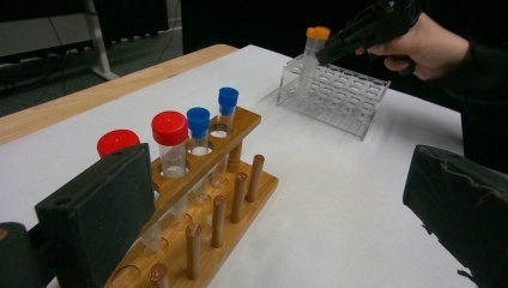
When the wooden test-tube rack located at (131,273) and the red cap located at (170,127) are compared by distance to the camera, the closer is the red cap.
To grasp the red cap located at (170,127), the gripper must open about 19 mm.
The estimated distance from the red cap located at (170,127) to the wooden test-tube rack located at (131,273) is 123 mm.
